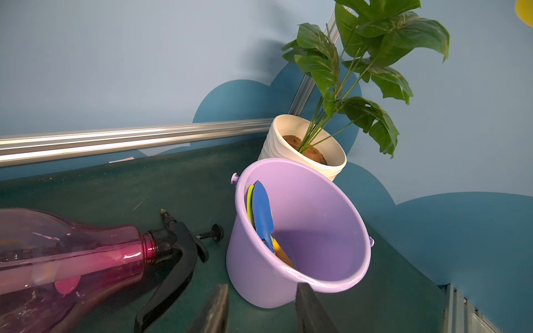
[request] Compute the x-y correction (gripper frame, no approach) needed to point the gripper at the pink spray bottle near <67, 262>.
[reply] To line the gripper up with the pink spray bottle near <67, 262> in its own frame, it should move 19.9 cm to the left and 6.6 cm down.
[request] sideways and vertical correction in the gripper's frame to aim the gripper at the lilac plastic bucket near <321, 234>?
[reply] The gripper should go 11.1 cm to the right and 15.8 cm down.
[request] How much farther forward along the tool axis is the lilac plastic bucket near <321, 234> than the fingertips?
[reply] Approximately 21.3 cm.
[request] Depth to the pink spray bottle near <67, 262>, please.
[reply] Roughly 18.9 cm.
